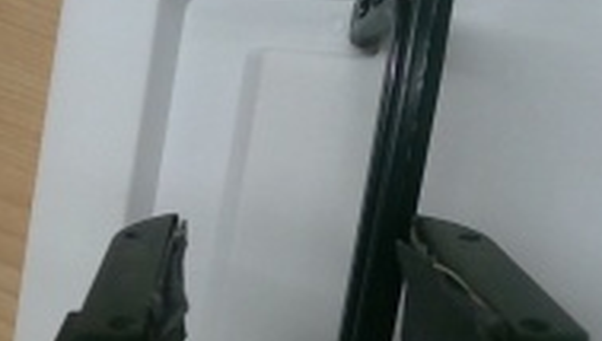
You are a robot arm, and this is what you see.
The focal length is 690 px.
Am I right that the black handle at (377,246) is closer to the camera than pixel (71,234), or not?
yes
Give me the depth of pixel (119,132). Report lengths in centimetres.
18.2 centimetres
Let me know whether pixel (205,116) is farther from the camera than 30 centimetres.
no
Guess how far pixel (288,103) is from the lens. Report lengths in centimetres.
17.2 centimetres
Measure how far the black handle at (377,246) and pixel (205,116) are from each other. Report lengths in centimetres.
9.0 centimetres
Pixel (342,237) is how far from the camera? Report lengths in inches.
6.4 inches
